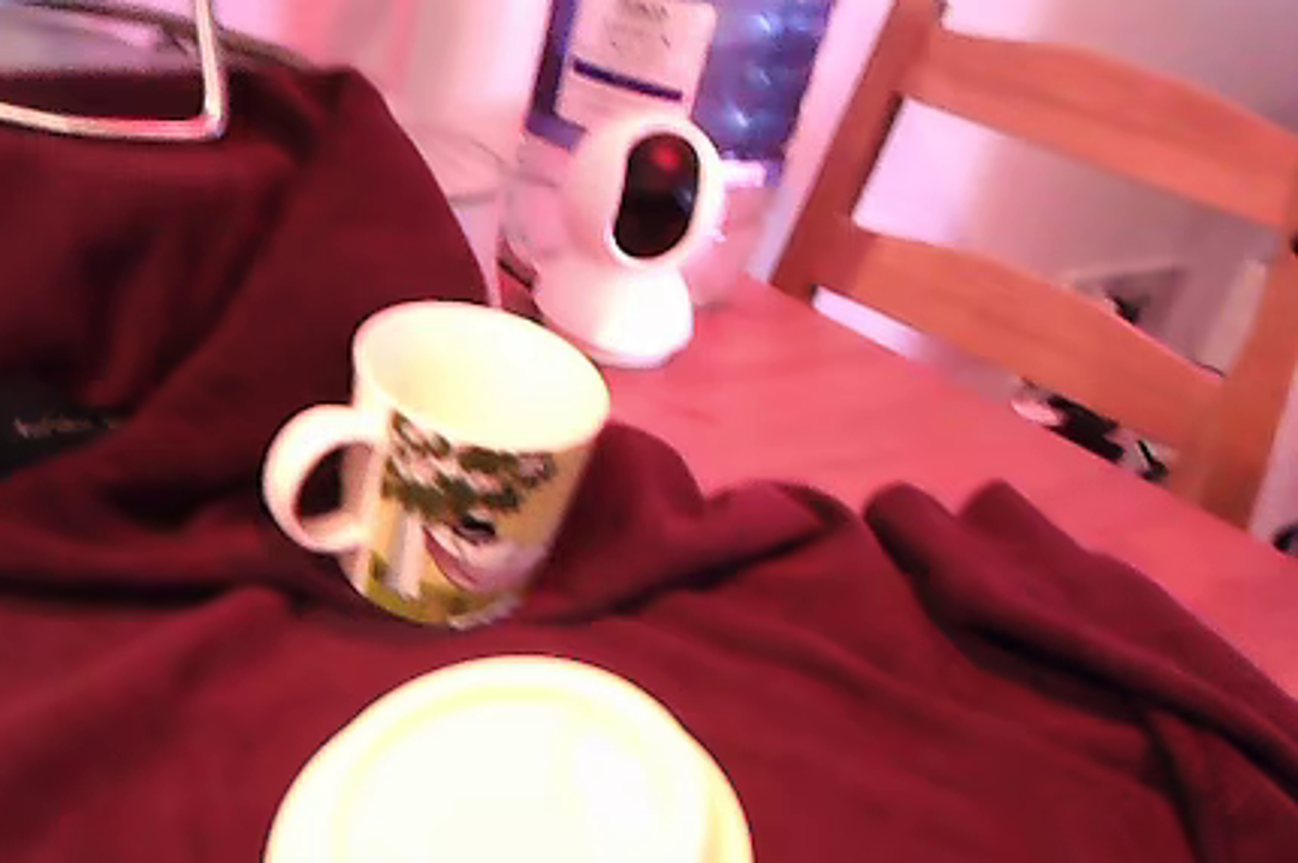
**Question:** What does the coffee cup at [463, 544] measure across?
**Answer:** 82 mm

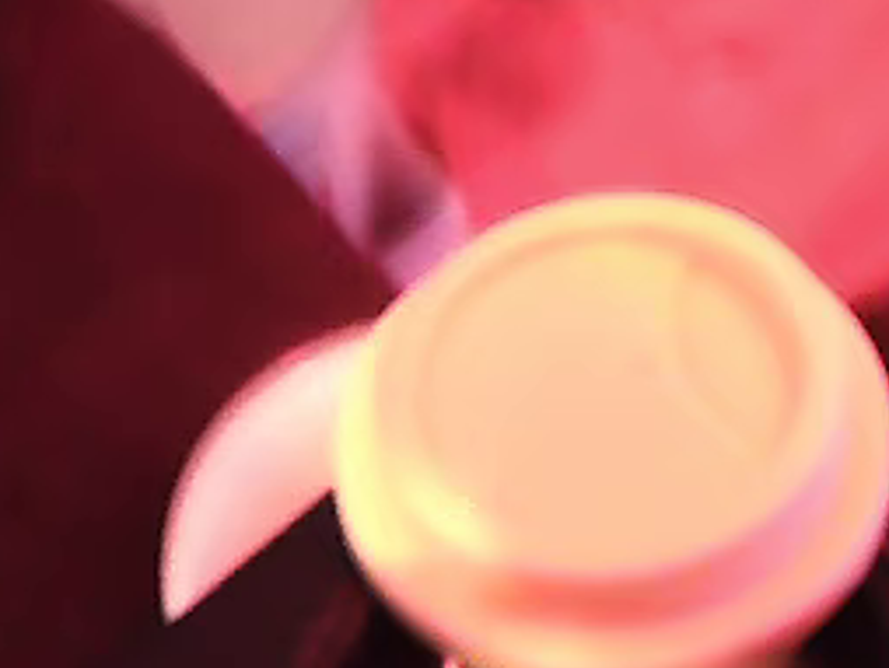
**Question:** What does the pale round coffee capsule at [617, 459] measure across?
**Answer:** 33 mm

